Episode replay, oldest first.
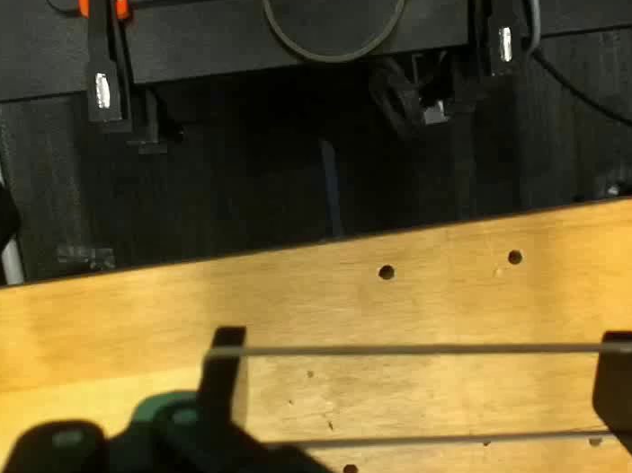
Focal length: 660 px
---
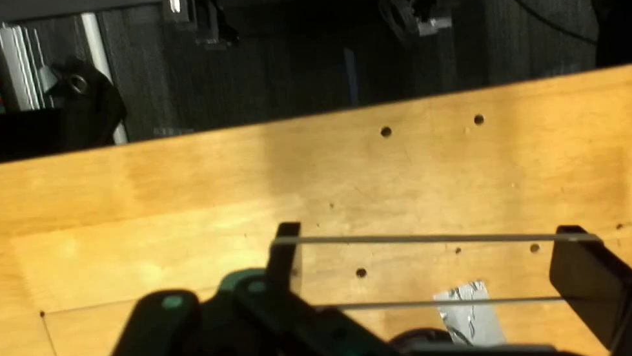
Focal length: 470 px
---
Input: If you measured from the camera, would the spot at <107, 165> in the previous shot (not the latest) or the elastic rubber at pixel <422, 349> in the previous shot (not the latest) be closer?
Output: the elastic rubber at pixel <422, 349> in the previous shot (not the latest)
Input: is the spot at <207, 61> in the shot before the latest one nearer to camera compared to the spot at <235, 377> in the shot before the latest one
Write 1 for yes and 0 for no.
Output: 0
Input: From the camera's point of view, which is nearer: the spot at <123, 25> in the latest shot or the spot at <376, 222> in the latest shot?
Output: the spot at <376, 222> in the latest shot
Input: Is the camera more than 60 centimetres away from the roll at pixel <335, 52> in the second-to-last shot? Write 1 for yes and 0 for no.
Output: 0
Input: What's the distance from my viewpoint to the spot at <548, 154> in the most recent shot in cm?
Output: 40.6 centimetres
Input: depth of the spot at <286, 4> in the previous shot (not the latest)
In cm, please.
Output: 40.3 centimetres
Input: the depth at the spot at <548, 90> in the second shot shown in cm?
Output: 39.6 centimetres
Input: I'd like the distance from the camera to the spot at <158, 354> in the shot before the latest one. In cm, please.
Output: 41.9 centimetres
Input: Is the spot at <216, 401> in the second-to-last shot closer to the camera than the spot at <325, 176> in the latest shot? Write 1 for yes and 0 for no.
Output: 1
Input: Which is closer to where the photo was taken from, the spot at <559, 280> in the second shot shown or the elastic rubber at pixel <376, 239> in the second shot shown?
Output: the spot at <559, 280> in the second shot shown
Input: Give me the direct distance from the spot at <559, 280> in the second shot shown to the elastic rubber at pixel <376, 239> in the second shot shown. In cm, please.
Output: 27.6 centimetres
